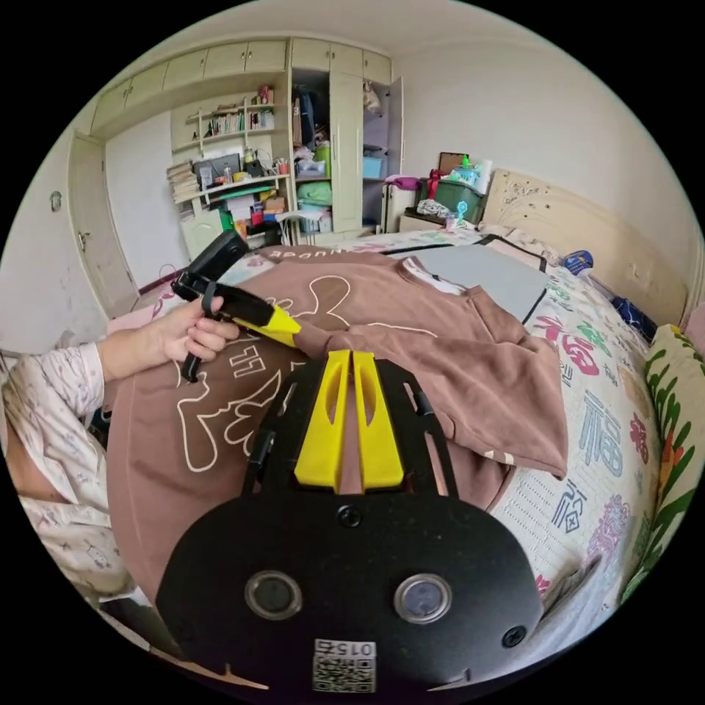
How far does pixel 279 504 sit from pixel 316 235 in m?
3.46

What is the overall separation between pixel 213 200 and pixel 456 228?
295.9 centimetres

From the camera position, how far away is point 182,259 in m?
2.36

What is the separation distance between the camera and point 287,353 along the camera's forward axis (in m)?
0.37

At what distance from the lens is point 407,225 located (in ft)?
6.82

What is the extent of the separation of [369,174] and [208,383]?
389.4 centimetres

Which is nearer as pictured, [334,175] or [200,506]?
[200,506]

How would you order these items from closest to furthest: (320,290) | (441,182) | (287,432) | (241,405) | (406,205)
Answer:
(287,432) → (241,405) → (320,290) → (441,182) → (406,205)

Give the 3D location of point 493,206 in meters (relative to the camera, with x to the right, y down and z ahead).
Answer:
(1.663, -1.731, 1.673)

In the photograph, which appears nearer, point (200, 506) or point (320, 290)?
point (200, 506)

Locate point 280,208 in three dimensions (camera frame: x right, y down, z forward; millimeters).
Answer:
(-1003, -2143, 2458)

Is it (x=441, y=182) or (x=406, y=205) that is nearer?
(x=441, y=182)

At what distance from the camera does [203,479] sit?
0.21 m

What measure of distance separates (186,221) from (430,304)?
3.20 meters

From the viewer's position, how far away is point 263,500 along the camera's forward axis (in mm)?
47

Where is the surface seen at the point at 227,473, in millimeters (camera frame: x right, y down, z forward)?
(-161, 152, 218)

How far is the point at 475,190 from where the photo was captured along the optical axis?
164.2 cm

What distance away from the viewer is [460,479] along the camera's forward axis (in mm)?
211

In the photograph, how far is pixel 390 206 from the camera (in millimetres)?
2377

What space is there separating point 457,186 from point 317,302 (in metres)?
2.40

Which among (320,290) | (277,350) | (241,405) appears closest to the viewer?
(241,405)

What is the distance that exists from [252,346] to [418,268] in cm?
56.0

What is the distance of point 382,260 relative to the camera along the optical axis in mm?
723
